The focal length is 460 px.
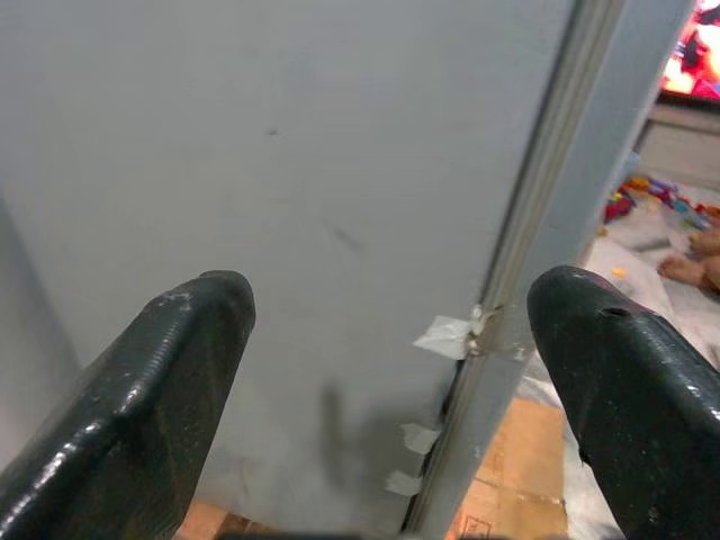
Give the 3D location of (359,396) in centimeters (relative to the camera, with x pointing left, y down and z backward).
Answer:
(0.3, 10.7, -38.9)

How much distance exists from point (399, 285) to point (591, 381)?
0.223 meters

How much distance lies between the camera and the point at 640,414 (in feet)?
0.217

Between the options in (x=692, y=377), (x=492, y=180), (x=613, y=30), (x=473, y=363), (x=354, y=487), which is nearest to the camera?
(x=692, y=377)

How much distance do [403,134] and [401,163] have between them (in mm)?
16

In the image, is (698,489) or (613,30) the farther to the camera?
(613,30)

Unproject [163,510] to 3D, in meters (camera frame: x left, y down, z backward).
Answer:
(0.029, 0.035, -0.066)

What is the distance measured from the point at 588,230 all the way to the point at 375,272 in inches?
5.08

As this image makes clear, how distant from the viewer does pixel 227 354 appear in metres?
0.086

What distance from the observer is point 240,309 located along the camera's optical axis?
0.092 meters

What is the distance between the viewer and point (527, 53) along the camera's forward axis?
0.203 metres

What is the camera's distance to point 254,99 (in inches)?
10.11

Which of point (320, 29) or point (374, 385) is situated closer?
point (320, 29)

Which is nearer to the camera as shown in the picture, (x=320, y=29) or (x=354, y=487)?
(x=320, y=29)

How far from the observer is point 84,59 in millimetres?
275

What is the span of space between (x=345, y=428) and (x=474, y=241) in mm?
245

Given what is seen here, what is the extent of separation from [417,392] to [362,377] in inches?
1.80

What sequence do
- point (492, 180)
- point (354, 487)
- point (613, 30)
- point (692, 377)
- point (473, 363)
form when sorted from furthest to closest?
point (354, 487) → point (473, 363) → point (492, 180) → point (613, 30) → point (692, 377)

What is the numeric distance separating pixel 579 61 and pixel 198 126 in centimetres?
21.2

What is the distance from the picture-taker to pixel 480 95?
21.8cm

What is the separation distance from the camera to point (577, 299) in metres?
0.086

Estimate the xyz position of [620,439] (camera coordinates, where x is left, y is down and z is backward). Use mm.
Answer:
(-40, 26, -71)

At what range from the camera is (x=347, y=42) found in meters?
0.224
